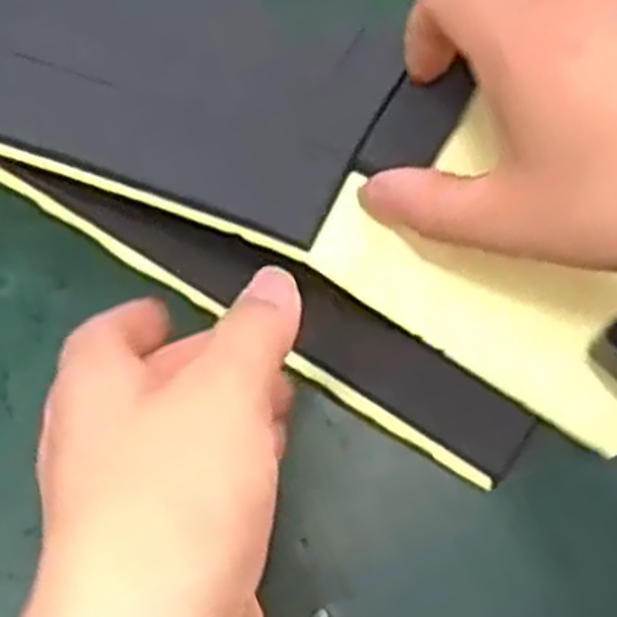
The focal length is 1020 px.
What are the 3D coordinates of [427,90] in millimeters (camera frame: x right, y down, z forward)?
(38, -69, 325)

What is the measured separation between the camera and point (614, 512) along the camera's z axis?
1.036 feet

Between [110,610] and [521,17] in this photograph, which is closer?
[110,610]

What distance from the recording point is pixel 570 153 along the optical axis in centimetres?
26.2

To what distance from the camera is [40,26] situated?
0.355m

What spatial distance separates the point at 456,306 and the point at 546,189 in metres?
0.063

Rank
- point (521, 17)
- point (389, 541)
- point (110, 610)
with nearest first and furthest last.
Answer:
point (110, 610) < point (521, 17) < point (389, 541)

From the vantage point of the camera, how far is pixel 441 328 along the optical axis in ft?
1.058

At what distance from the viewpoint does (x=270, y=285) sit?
25.5 cm

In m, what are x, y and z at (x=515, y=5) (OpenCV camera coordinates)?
(0.054, -0.079, 0.268)

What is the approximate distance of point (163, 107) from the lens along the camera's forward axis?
336 millimetres

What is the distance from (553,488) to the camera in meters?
0.320

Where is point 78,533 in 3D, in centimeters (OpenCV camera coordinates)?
(-4.6, 4.5, 20.1)

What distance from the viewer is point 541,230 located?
0.274m

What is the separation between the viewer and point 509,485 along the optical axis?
0.321m

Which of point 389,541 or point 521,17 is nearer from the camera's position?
point 521,17

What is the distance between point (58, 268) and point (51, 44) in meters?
0.076

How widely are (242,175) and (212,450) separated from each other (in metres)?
0.132

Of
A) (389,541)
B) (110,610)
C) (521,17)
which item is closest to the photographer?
(110,610)

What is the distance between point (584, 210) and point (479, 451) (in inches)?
3.63

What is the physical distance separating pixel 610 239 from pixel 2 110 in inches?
7.86

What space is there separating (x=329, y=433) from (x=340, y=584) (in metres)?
0.047
